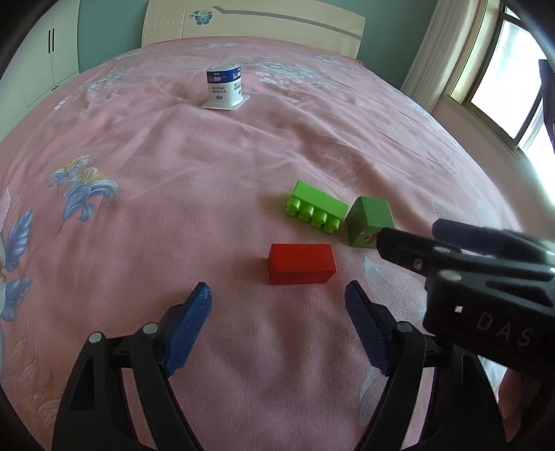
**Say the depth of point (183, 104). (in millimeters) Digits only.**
251

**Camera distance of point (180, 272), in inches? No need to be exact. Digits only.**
5

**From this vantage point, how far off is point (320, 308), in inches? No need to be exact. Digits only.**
5

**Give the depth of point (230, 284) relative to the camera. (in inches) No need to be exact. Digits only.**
5

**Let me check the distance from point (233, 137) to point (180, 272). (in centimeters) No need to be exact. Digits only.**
16

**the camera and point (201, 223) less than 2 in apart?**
no

